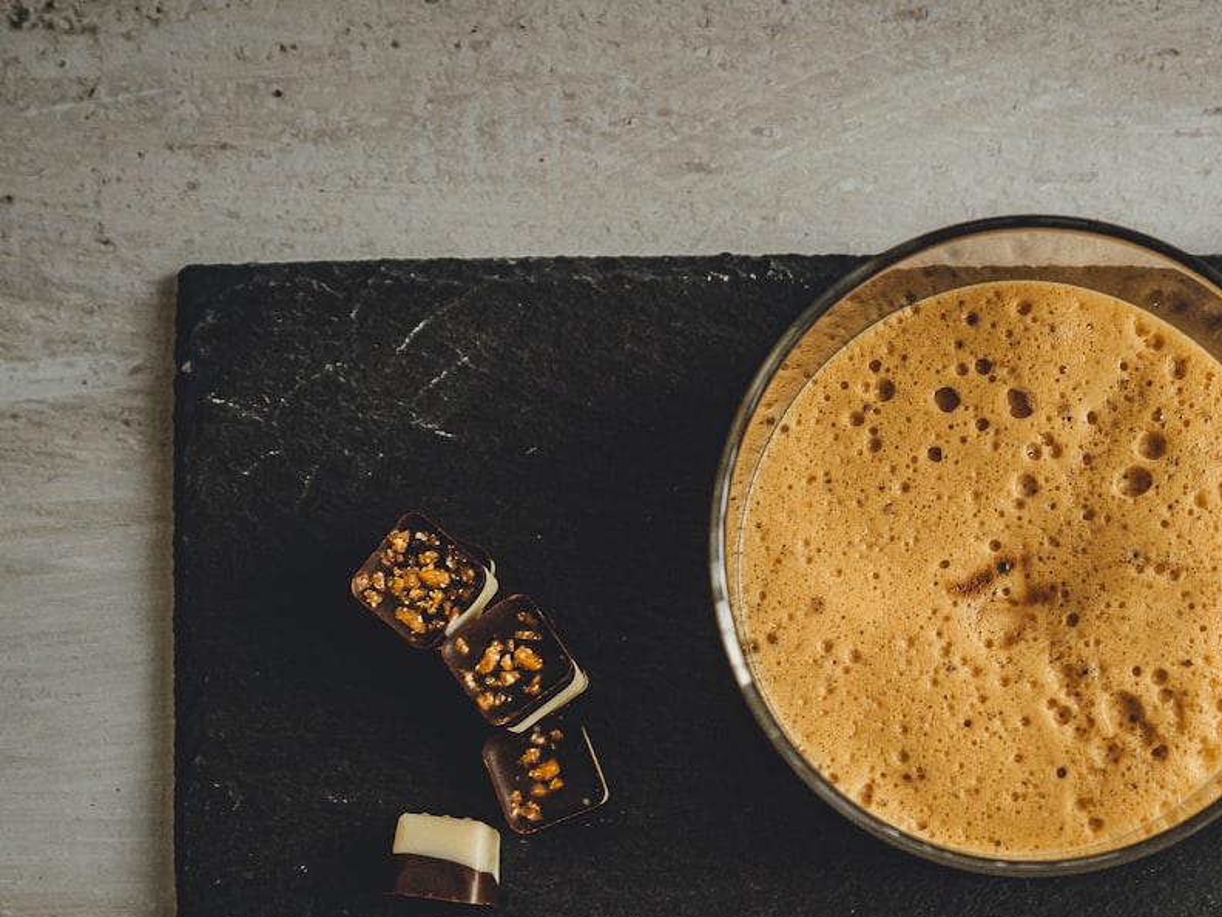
depth of the chocolate candy at <425, 581>
Answer in cm. Format: JSON
Answer: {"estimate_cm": 35.6}
width of the chocolate candy at <425, 581>, in cm? Format: JSON
Answer: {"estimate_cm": 2.2}
